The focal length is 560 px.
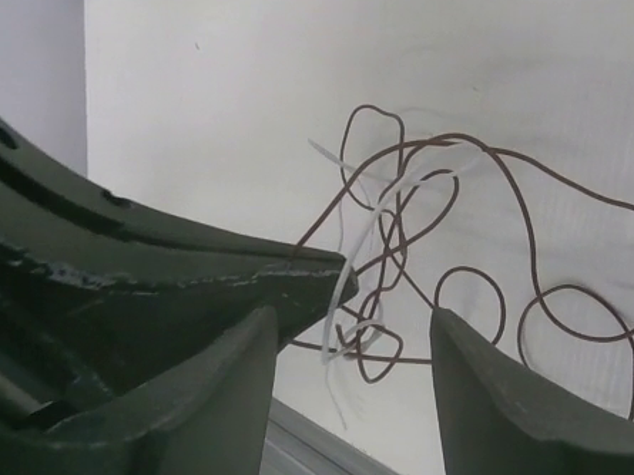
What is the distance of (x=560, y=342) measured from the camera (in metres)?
0.241

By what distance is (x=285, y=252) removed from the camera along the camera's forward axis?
6.91 inches

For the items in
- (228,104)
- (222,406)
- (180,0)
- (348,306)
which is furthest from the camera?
(180,0)

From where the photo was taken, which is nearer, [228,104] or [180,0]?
[228,104]

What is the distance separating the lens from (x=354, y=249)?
0.344 metres

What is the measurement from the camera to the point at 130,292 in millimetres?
140

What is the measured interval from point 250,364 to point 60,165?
68 mm

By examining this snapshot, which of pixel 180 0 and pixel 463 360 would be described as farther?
pixel 180 0

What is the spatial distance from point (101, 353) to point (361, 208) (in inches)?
8.54

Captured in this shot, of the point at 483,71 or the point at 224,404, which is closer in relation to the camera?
the point at 224,404

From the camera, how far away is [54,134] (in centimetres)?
76.3

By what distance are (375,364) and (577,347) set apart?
131 millimetres

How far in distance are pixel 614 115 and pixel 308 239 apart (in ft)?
0.685

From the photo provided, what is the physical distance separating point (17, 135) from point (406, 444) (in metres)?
0.268

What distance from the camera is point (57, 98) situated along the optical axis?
76.2 cm

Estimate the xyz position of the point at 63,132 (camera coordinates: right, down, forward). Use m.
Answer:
(-0.336, -0.140, 0.770)

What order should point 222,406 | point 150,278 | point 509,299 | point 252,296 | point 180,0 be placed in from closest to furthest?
1. point 222,406
2. point 150,278
3. point 252,296
4. point 509,299
5. point 180,0

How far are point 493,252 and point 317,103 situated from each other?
0.162m

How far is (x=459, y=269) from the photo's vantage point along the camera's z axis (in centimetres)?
28.3

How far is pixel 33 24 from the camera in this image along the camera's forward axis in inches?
28.93

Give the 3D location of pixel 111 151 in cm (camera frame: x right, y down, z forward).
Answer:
(-22.5, -9.6, 63.5)

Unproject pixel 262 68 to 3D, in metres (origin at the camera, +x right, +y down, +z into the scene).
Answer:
(-0.037, -0.123, 0.410)

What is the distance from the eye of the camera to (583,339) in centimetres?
23.3
